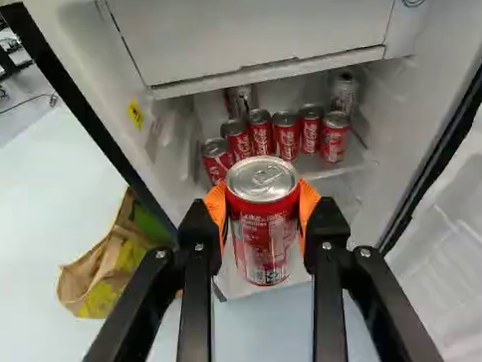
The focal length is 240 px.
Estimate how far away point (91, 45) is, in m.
0.212
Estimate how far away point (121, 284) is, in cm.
58.4
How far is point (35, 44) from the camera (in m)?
0.184
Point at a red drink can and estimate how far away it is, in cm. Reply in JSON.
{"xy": [263, 187], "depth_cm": 17.1}
